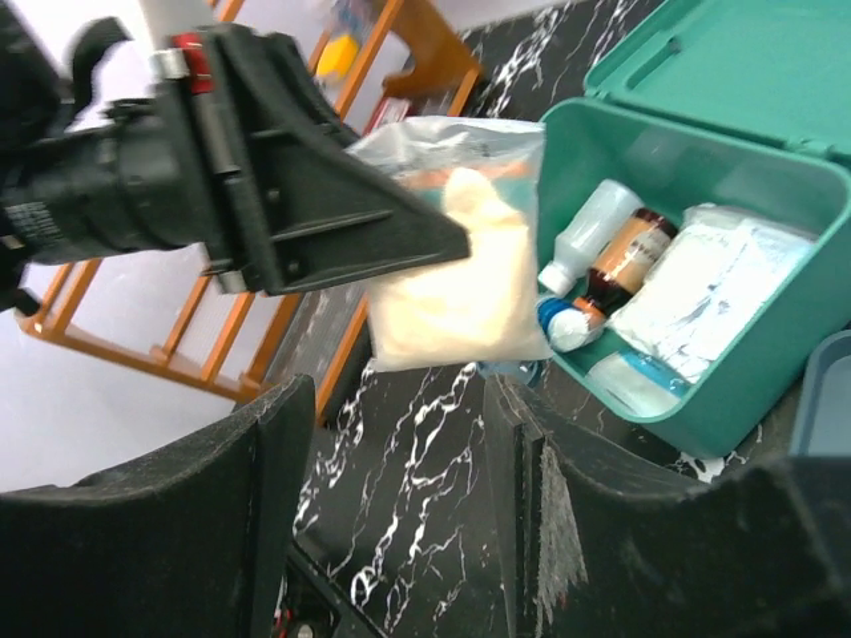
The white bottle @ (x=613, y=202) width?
3.3 cm
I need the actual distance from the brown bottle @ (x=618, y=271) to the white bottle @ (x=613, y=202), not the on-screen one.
6.4 cm
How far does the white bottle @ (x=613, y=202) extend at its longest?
10.1 cm
